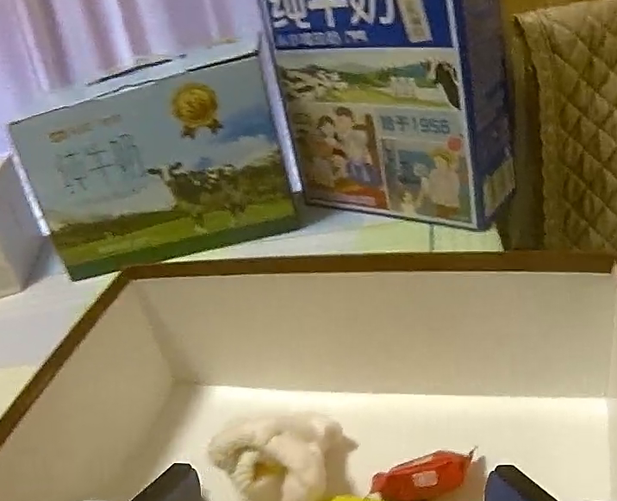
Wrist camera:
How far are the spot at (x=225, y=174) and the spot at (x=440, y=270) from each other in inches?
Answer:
13.3
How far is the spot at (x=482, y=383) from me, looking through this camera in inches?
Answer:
16.8
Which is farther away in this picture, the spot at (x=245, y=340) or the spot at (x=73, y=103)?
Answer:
spot at (x=73, y=103)
